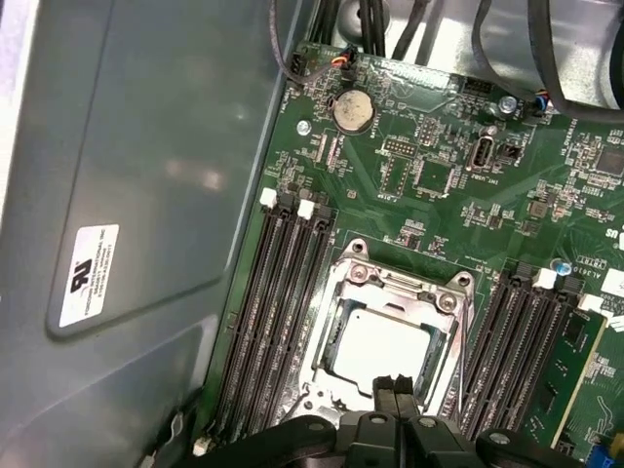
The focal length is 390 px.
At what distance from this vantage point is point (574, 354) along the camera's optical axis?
16.4 centimetres

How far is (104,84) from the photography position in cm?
9.6

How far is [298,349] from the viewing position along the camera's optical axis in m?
0.215

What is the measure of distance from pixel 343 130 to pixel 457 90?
0.191 feet

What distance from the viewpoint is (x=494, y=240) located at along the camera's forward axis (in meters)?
0.189

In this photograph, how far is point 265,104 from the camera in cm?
19.6

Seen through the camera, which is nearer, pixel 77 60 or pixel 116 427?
pixel 77 60

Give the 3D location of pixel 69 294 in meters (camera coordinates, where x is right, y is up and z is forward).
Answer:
(-0.067, -0.015, 0.107)

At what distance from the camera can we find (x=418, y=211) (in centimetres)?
19.6

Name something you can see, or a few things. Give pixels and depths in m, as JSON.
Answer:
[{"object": "green board", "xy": [439, 146], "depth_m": 0.191}, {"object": "cpu cover", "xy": [405, 285], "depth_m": 0.194}]

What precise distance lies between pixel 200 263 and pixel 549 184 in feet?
0.555

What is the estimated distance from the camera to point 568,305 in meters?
0.176

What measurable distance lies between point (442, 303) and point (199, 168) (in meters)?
0.130

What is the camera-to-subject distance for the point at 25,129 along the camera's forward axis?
0.080 metres

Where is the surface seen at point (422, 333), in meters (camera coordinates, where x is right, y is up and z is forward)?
(0.056, -0.046, 0.192)

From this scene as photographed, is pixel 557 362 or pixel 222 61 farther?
pixel 557 362

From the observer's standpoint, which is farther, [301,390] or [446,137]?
[301,390]

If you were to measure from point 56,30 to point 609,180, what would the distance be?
0.705 feet
